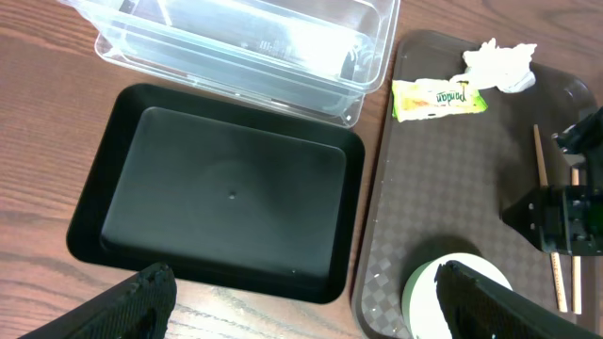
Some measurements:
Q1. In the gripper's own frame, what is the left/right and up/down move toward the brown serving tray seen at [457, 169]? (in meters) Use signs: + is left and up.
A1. (-0.197, -0.100)

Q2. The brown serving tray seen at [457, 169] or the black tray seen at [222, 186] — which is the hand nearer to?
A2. black tray

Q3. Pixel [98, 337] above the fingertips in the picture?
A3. no

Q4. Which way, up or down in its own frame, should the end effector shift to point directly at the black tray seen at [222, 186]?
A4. down

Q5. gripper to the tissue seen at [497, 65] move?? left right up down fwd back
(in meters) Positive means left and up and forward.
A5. (-0.259, 0.019, 0.358)

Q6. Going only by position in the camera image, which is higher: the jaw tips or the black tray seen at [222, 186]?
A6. the black tray seen at [222, 186]

